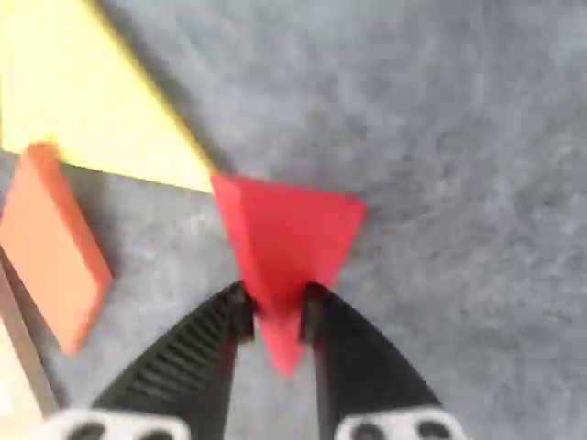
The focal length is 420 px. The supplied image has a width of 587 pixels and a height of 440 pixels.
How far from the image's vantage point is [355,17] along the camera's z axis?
11.8 cm

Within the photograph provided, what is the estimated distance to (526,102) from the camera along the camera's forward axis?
12.3 cm

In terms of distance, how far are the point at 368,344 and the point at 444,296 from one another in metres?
0.056

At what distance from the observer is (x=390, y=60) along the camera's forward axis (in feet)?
0.397

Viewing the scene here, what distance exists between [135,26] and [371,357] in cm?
11.1

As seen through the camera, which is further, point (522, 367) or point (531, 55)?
point (522, 367)

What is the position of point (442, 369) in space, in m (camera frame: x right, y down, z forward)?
(0.056, 0.056, 0.152)

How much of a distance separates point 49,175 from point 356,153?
0.095 metres

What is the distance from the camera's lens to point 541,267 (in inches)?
5.46

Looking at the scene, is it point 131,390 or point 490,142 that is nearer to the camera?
point 131,390

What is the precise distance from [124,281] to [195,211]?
0.037 meters

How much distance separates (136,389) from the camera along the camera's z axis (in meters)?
0.083

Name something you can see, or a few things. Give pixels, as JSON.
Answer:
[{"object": "red triangle", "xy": [289, 229]}]

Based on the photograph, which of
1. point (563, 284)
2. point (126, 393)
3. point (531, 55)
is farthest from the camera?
point (563, 284)

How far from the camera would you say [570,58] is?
119 mm

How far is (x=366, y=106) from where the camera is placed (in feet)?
0.410

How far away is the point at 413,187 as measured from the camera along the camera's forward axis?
13.2cm

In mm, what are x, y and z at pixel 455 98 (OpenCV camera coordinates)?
(49, -34, 123)
